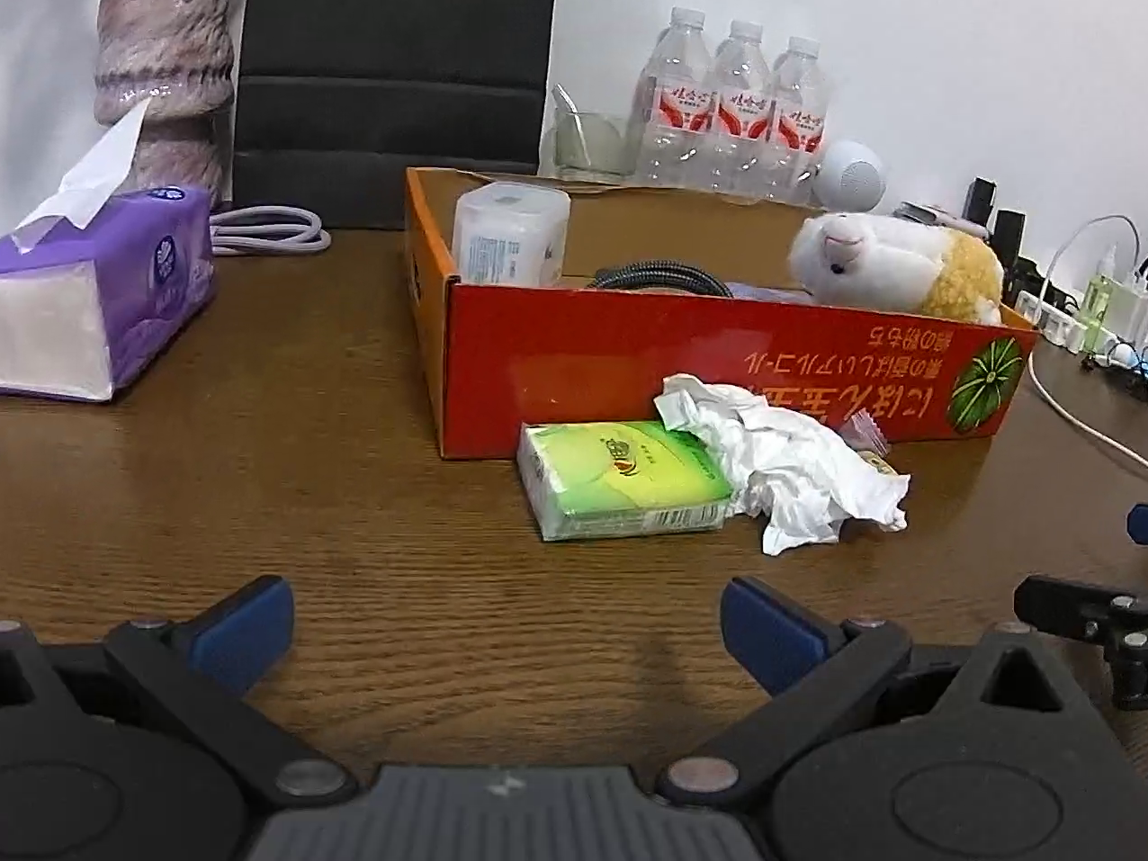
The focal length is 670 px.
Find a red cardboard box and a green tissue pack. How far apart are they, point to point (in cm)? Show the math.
Red cardboard box: pixel (509, 359), depth ≈ 23.5 cm
Green tissue pack: pixel (594, 480), depth ≈ 22.0 cm
Difference across the image ≈ 5.0 cm
Depth difference = 23.5 − 22.0 = 1.5 cm
Total distance = √(difference across the image² + depth difference²) = √(5.0² + 1.5²) = 5.2 cm
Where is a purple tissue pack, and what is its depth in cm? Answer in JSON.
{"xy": [74, 314], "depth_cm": 23.8}
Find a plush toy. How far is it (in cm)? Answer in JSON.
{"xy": [854, 261], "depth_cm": 29.5}
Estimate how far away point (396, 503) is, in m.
0.229
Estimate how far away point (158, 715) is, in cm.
7.1
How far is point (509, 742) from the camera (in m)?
0.152
